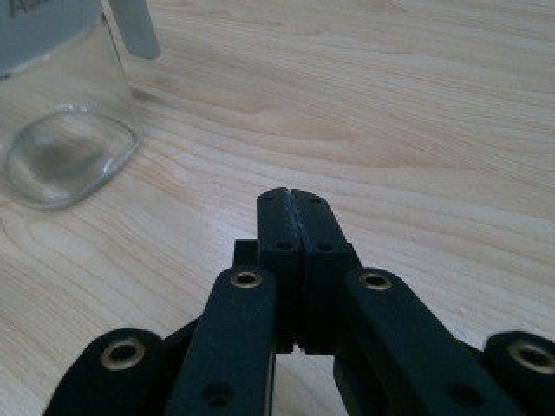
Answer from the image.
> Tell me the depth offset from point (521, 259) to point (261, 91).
0.077 meters
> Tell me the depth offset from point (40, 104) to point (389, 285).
-0.075 meters
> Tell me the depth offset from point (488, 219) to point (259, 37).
0.108 meters
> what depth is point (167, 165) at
0.193 meters
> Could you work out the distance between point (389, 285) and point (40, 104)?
0.151 meters
